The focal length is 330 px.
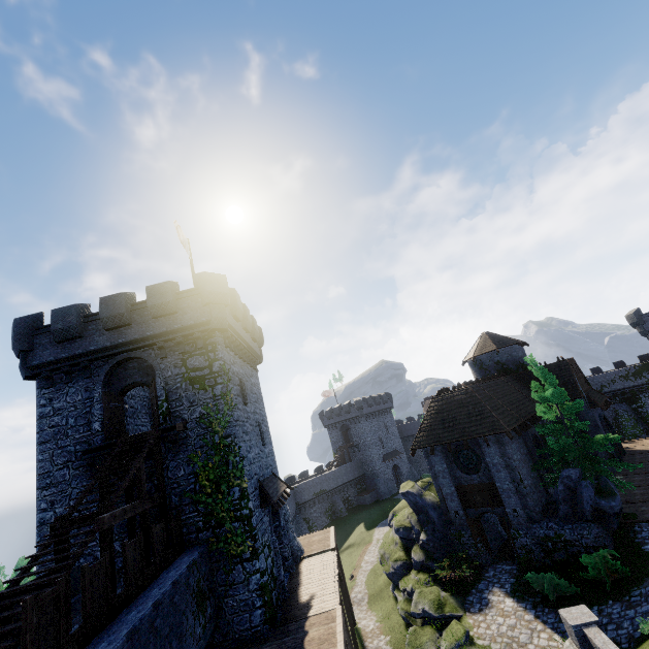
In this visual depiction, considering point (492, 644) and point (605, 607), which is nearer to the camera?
point (605, 607)

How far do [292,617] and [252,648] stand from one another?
2250mm

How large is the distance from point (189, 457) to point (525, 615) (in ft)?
59.0

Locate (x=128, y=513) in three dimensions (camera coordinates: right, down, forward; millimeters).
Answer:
(-6814, 6581, 11431)

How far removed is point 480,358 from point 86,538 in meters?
33.1

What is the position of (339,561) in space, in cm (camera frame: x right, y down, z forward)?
(114, 1765, 2448)

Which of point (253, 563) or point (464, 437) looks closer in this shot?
point (253, 563)

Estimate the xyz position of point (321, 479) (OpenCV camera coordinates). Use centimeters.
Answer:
(-52, 2505, 5321)

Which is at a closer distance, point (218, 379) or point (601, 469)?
point (218, 379)

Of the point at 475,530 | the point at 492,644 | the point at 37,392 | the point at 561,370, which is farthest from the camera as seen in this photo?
the point at 561,370

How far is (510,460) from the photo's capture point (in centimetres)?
2043

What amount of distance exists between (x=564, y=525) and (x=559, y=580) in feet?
10.2

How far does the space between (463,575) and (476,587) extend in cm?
79

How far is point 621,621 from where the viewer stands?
43.0 feet

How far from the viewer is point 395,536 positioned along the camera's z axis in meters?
26.2

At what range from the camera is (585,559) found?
15.8m

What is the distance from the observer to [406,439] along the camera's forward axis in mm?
70142

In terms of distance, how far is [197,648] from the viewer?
11.4 metres

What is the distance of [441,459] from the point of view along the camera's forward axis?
76.3 ft

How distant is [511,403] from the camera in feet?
80.5

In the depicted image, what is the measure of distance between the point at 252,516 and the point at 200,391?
6501 millimetres

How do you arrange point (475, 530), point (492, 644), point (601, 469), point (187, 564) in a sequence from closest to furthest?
point (187, 564) < point (492, 644) < point (601, 469) < point (475, 530)

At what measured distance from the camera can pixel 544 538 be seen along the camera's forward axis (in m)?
18.7
